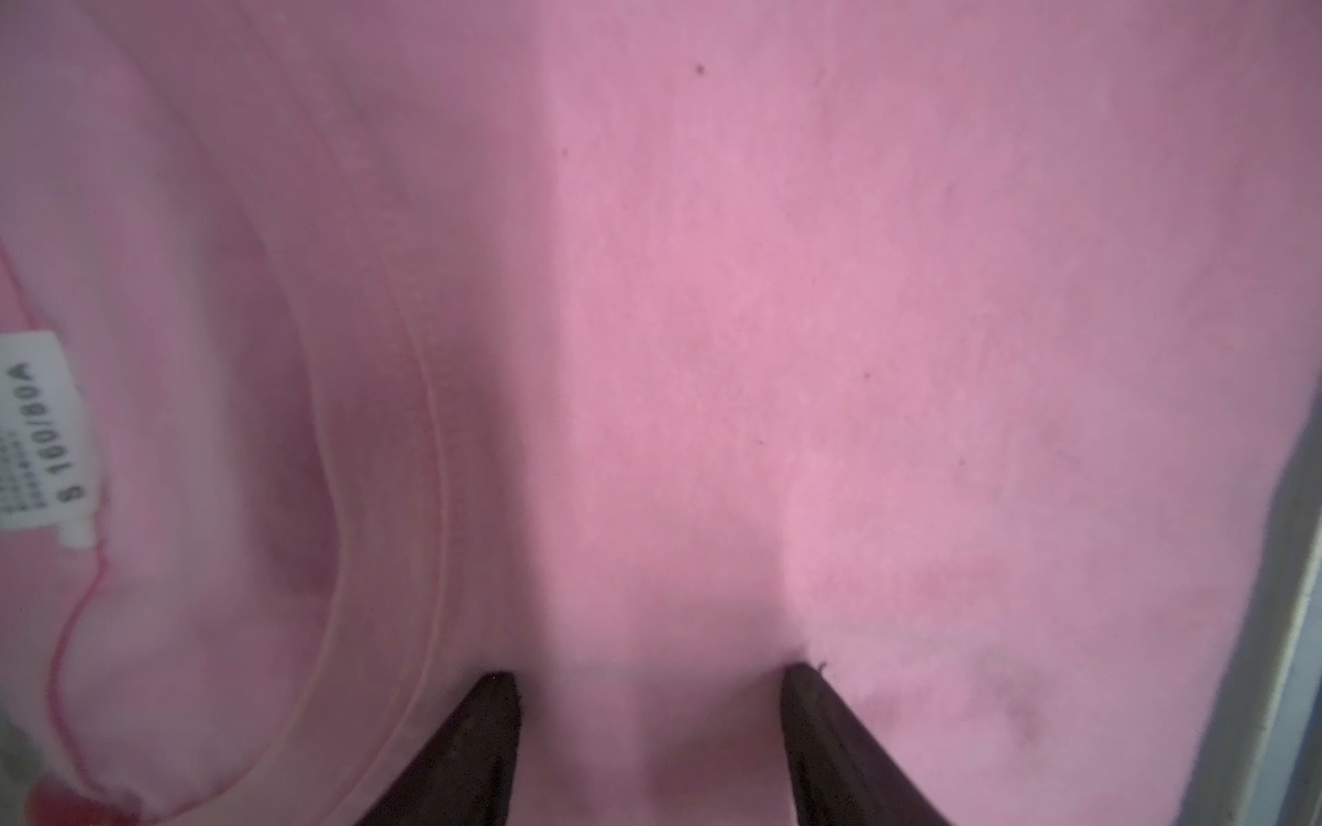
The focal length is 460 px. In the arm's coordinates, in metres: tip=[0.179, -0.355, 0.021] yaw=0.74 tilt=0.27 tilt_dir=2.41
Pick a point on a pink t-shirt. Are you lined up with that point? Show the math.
Pink t-shirt: pixel (631, 351)
Spot straight below the gripper: (654, 687)
Gap right in the picture ≈ -0.004 m
Gap up in the picture ≈ 0.064 m
Picture right, in the arm's axes = (cos(yaw), sin(yaw)) = (cos(0.74), sin(0.74)) = (0.738, 0.674)
Picture up, in the arm's axes = (-sin(yaw), cos(yaw)) = (-0.674, 0.738)
Move = gap right × picture right + gap up × picture up = -0.004 × (0.738, 0.674) + 0.064 × (-0.674, 0.738) = (-0.046, 0.045) m
Target = tip + move = (0.179, -0.355) + (-0.046, 0.045) = (0.133, -0.310) m
Length of the move = √((-0.046)² + 0.045²) = 0.064 m
Lined up (within 0.02 m)? 0.064 ≥ 0.02, so no
